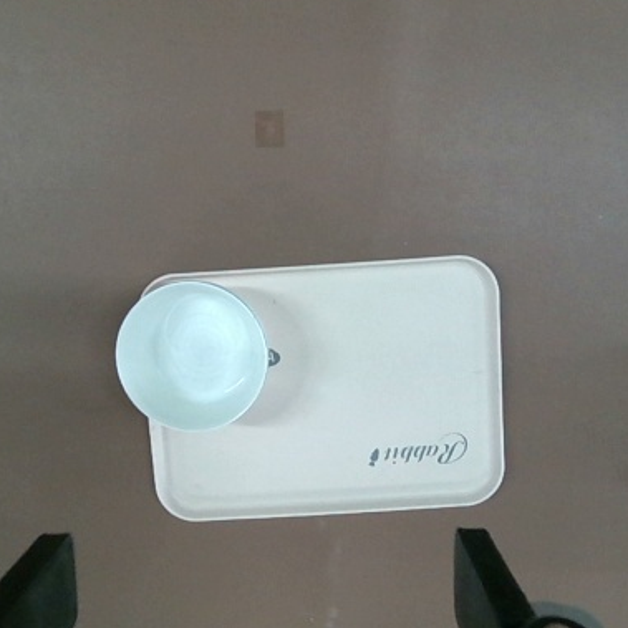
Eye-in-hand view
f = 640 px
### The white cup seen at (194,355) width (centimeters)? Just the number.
11.8

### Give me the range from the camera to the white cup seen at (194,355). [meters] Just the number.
0.544

